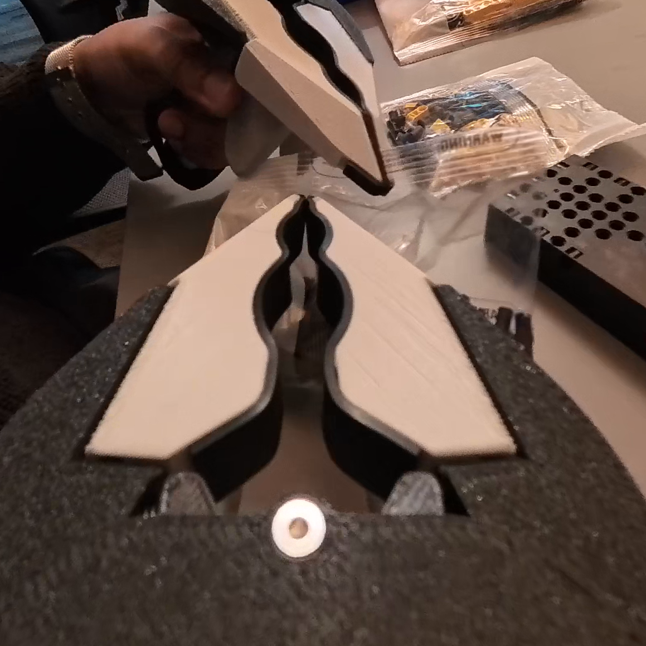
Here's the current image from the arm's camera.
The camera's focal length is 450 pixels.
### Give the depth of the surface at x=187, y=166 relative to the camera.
Approximately 231 millimetres.

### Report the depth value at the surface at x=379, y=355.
I'd estimate 82 millimetres.

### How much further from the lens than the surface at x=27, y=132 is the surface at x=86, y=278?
Looks like 126 millimetres.

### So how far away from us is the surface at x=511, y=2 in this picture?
It's roughly 328 millimetres from the lens.

